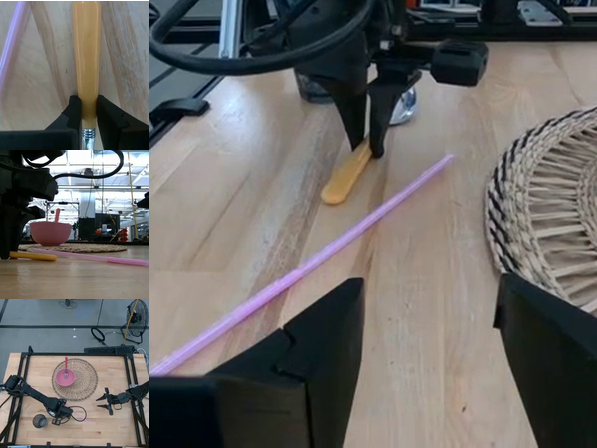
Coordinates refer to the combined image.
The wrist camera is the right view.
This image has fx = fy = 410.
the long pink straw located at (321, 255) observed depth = 27.3 cm.
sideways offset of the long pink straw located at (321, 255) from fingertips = 5.5 cm left.
